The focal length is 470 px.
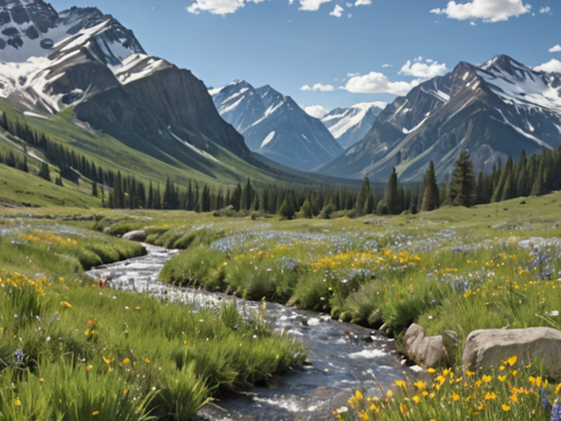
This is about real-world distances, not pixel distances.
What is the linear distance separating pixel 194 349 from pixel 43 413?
2.85 meters

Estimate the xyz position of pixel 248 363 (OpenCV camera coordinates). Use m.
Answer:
(-0.46, 2.29, 6.84)

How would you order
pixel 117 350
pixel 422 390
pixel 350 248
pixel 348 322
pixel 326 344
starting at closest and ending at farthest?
pixel 422 390 < pixel 117 350 < pixel 326 344 < pixel 348 322 < pixel 350 248

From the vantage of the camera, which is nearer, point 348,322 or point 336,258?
point 348,322

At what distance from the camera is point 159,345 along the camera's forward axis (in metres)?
6.40

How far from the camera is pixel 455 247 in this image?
1515cm

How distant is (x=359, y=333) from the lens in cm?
984

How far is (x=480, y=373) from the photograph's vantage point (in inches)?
181

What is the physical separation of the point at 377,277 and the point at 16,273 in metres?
8.35

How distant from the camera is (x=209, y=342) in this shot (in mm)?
6949

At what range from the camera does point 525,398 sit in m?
3.08

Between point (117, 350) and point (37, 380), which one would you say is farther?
point (117, 350)

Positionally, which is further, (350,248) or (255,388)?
(350,248)

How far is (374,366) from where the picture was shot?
7504mm

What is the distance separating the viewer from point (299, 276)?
555 inches

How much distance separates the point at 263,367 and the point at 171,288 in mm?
9287

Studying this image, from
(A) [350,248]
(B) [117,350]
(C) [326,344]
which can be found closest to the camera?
(B) [117,350]

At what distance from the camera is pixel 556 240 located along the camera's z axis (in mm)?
15353

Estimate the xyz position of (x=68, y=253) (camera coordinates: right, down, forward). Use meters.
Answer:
(-9.42, 2.04, 21.55)

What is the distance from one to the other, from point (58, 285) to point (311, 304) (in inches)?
245

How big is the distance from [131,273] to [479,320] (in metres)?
15.8

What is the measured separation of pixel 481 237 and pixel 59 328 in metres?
18.0

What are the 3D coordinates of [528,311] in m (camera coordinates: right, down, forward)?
(3.75, 1.54, 6.76)
